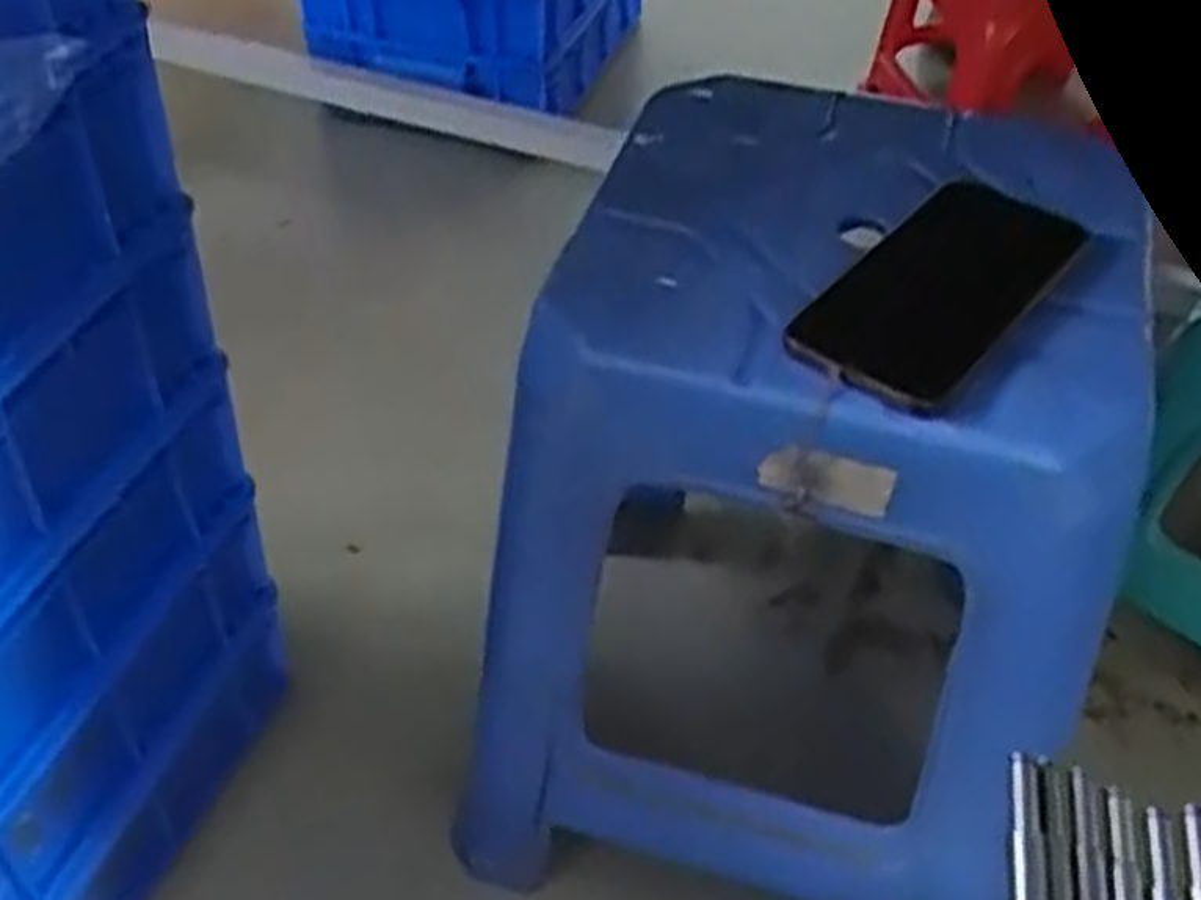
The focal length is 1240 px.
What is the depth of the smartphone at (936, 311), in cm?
54.4
